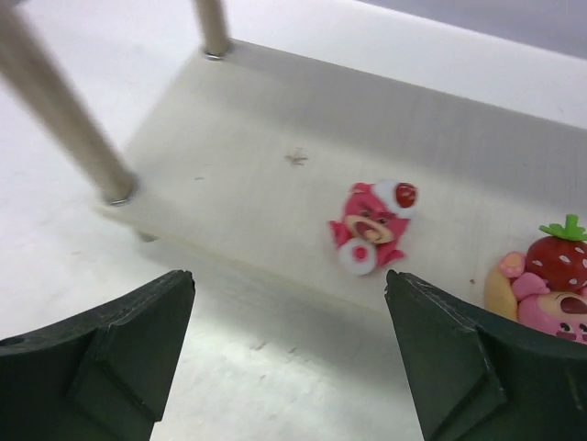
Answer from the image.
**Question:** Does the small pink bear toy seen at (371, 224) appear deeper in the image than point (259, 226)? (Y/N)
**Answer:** N

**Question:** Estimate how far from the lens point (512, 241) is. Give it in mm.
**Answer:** About 238 millimetres from the camera.

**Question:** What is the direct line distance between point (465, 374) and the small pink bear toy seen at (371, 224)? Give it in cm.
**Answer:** Around 11.5 centimetres.

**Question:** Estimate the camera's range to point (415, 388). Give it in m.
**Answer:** 0.118 metres, roughly.

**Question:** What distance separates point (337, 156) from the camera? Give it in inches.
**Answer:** That's 10.7 inches.

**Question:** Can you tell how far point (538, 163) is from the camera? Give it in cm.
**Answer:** Around 26.7 centimetres.

